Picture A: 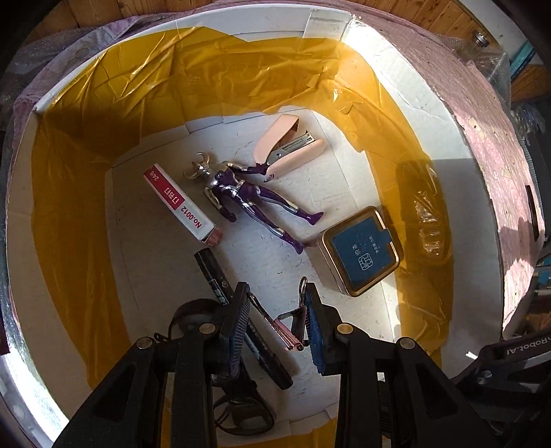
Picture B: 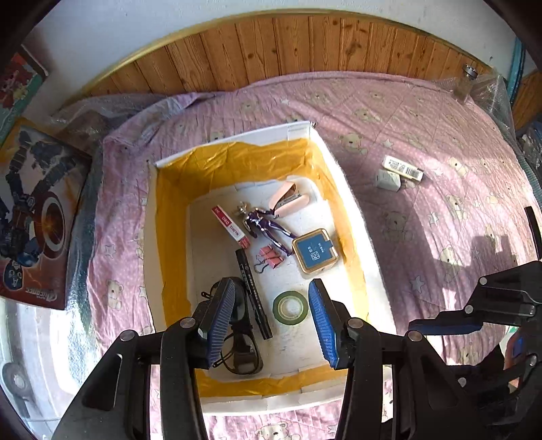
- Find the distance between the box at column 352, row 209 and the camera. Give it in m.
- Judging by eye, the box at column 352, row 209 is 0.197 metres from the camera.
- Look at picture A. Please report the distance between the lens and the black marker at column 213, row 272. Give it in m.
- The black marker at column 213, row 272 appears at a camera distance of 0.151 metres.
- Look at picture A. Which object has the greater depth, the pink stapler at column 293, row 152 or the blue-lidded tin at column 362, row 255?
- Comparing the blue-lidded tin at column 362, row 255 and the pink stapler at column 293, row 152, the more distant object is the pink stapler.
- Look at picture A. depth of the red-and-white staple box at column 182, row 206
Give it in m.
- Seen from the camera, the red-and-white staple box at column 182, row 206 lies at a depth of 0.128 metres.
